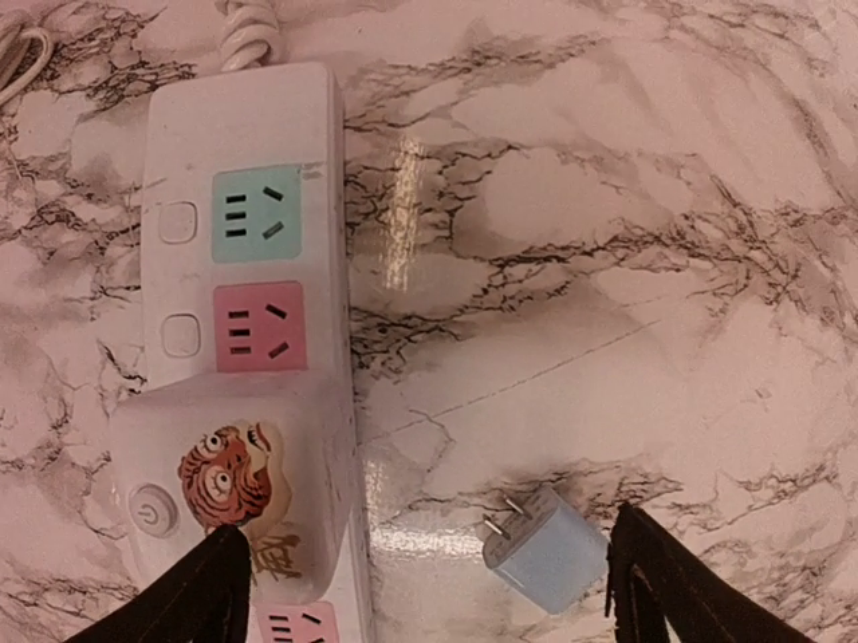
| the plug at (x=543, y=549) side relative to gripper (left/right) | right |
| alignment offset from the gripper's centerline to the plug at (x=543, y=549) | right 4.9 centimeters and down 6.8 centimeters |
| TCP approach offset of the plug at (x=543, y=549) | 4.6 centimeters |
